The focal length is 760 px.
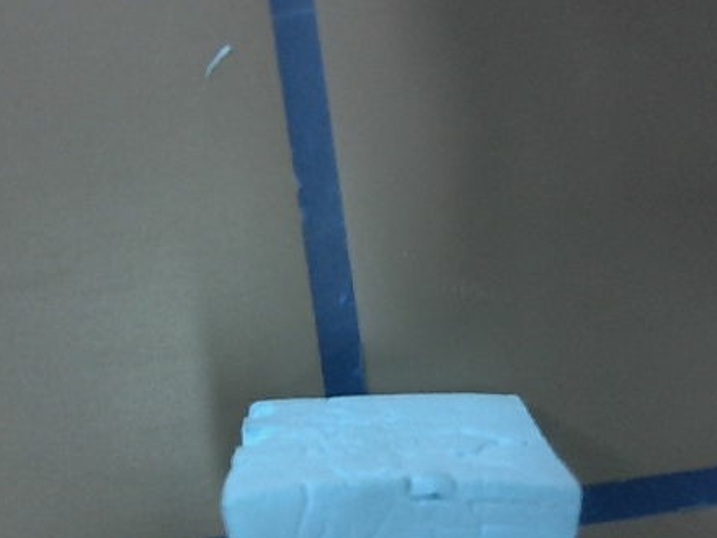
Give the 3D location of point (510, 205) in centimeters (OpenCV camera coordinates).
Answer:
(3.5, -1.5, 17.7)

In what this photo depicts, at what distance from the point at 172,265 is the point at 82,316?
0.080ft

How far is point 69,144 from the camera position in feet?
0.564

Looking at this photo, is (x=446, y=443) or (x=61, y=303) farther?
(x=61, y=303)

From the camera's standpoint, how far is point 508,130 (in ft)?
0.578

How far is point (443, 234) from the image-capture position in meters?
0.177

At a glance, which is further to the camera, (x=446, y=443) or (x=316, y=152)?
(x=316, y=152)

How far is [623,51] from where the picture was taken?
176mm

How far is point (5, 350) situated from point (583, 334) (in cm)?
13.7

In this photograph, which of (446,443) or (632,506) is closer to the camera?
(446,443)

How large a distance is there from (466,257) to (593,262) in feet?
0.099

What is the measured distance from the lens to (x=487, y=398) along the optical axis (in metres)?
0.162

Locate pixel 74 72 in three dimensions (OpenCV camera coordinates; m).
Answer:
(-0.064, -0.044, 0.171)

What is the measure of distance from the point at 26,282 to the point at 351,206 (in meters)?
0.078

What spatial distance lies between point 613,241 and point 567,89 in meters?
0.037

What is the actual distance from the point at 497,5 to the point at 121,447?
0.442 ft

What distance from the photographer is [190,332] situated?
0.176m

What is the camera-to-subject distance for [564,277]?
179 mm

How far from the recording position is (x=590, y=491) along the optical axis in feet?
0.605

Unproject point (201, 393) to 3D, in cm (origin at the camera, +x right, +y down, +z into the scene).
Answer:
(-3.7, 2.9, 17.8)

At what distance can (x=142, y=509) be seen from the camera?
0.588ft
